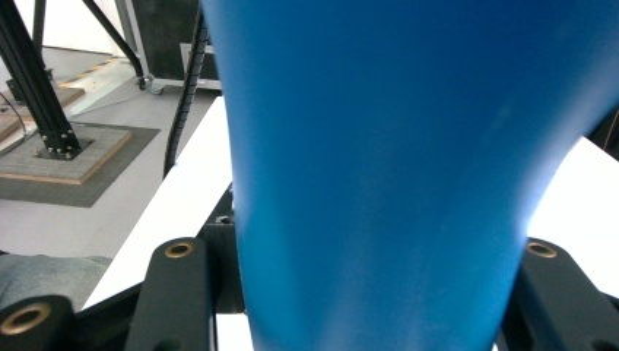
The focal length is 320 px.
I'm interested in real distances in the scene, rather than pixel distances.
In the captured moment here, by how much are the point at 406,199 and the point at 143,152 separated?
1.682 metres

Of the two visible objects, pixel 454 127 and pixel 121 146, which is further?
pixel 121 146

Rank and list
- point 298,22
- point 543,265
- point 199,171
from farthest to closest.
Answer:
point 199,171
point 543,265
point 298,22

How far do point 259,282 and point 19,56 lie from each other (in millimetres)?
1591

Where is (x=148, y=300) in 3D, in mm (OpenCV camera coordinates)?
(-31, 24, 61)

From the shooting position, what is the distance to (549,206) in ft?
1.084

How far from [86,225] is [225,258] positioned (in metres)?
1.320

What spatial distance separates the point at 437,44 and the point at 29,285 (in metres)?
0.441

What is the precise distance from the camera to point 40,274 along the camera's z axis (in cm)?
34.2

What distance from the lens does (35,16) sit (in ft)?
5.740

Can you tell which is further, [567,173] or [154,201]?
[567,173]

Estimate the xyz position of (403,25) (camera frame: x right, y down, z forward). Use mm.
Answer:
(11, -17, 35)

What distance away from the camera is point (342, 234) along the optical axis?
0.051 meters

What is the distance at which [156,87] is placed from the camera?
1934mm

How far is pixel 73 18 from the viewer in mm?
2401

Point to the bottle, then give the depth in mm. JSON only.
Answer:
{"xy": [408, 168], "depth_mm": 44}

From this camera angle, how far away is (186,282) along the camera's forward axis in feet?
0.215

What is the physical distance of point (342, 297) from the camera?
57mm
